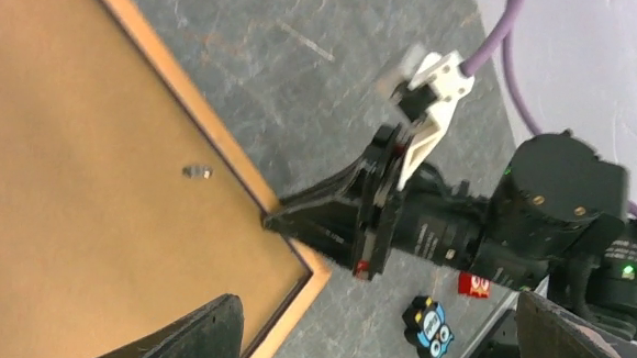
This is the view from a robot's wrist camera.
Operator: How far is the brown backing board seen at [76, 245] from me, looking through this camera, in metres?
Robot: about 0.281 m
Operator: Left or right: which way must the jaws travel to line up with the brown backing board?
Robot: left
